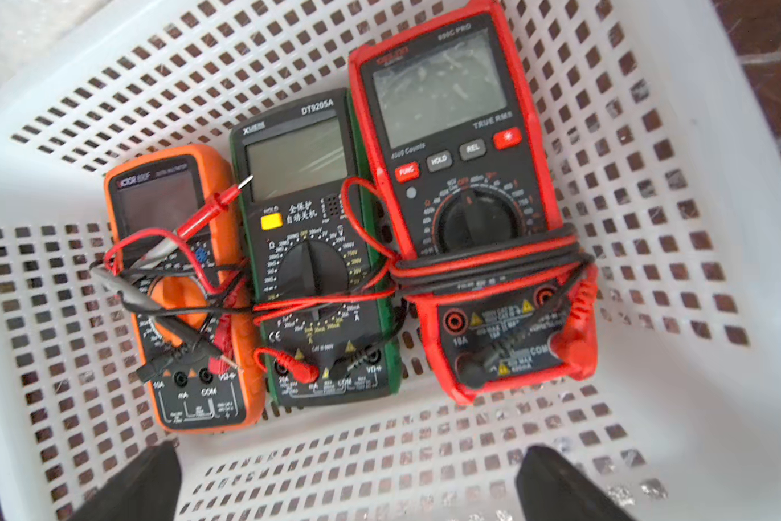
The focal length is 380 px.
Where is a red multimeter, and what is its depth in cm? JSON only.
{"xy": [493, 267], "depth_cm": 16.5}
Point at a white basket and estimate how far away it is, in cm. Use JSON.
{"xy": [718, 429], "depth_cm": 13.0}
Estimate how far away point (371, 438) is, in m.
0.225
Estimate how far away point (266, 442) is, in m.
0.265
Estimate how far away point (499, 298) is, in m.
0.174
